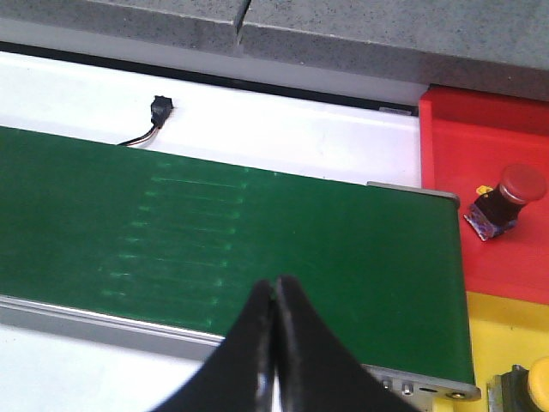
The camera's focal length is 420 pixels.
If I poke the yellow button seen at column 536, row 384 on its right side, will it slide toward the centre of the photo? yes
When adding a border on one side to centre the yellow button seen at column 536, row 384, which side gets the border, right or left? right
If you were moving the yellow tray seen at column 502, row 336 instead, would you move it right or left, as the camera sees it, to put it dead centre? left
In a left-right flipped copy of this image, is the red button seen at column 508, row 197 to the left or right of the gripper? left
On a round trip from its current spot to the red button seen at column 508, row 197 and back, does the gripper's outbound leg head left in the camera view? no
